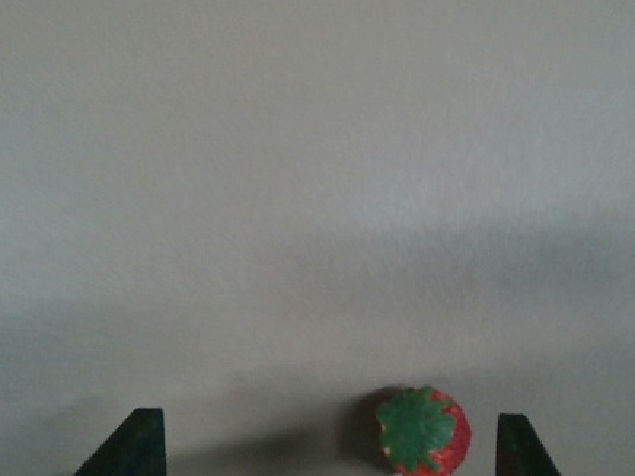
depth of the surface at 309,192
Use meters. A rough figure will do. 0.21
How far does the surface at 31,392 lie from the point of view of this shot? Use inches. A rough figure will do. 8
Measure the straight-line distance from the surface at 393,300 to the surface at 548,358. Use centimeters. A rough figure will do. 7
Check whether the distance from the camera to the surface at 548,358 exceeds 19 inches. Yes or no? No
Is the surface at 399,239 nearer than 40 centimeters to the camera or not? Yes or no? Yes
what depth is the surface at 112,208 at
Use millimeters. 199
